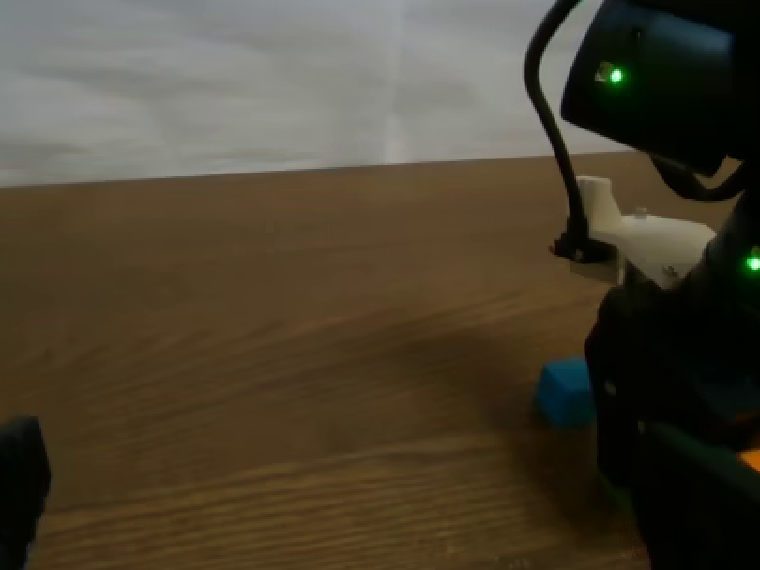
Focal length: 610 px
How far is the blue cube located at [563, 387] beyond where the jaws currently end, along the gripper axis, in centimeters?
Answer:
20.8 cm
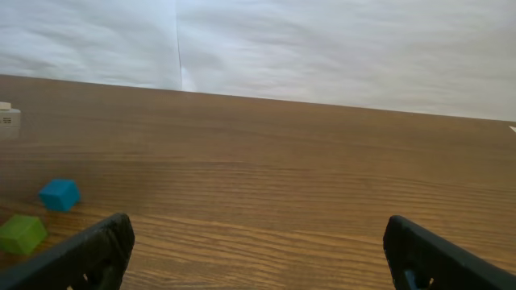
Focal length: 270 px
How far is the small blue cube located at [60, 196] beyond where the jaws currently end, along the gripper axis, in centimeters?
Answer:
16.0 cm
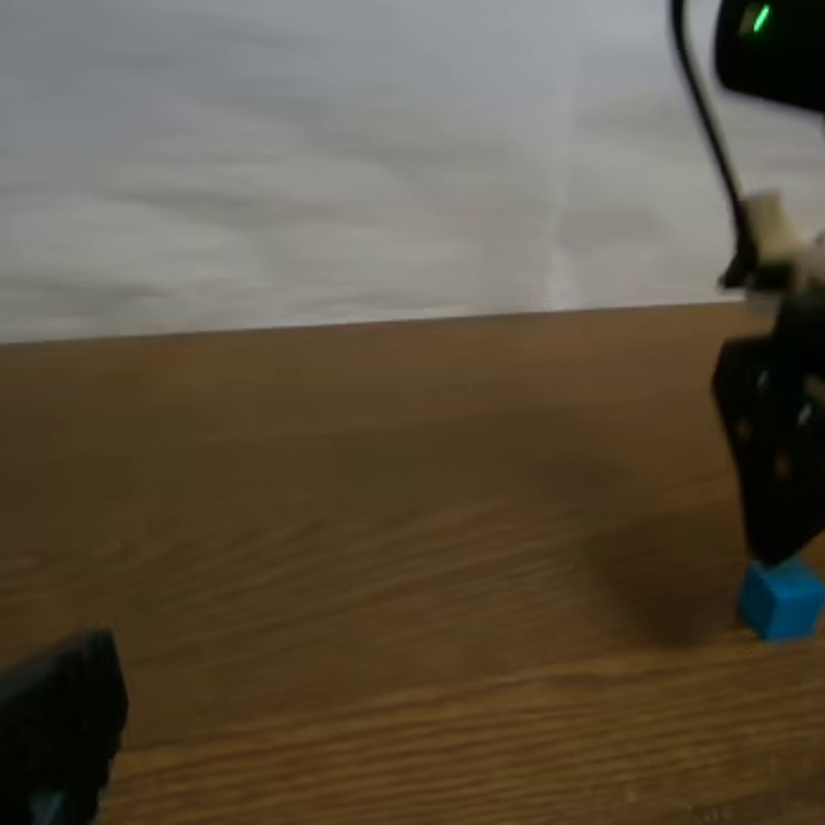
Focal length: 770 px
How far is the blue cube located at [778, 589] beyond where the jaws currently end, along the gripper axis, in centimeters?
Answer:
20.8 cm
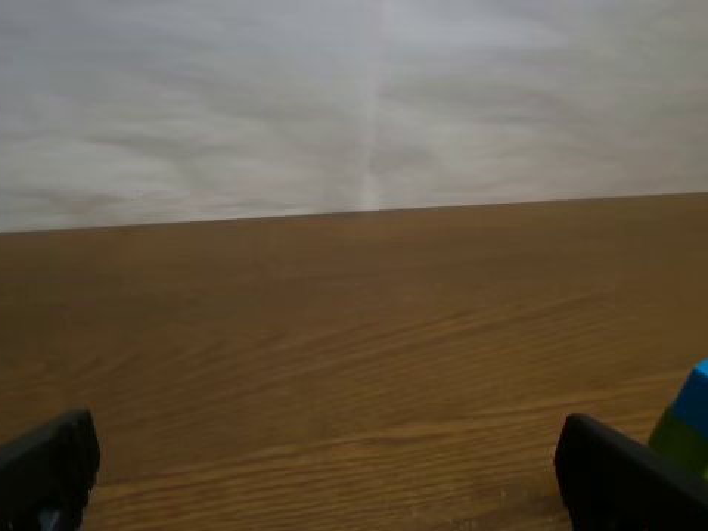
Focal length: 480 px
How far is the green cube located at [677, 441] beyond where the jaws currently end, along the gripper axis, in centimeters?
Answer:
11.0 cm
